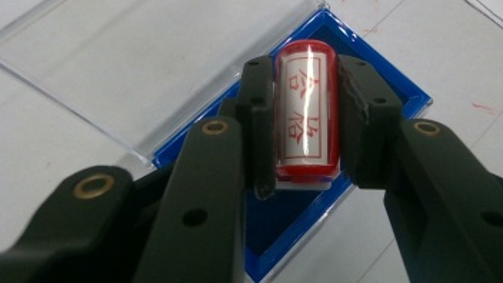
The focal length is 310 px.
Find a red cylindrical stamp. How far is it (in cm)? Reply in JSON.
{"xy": [305, 112], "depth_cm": 10.2}
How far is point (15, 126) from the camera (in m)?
0.182
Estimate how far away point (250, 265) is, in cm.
14.9
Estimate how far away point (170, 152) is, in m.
0.162
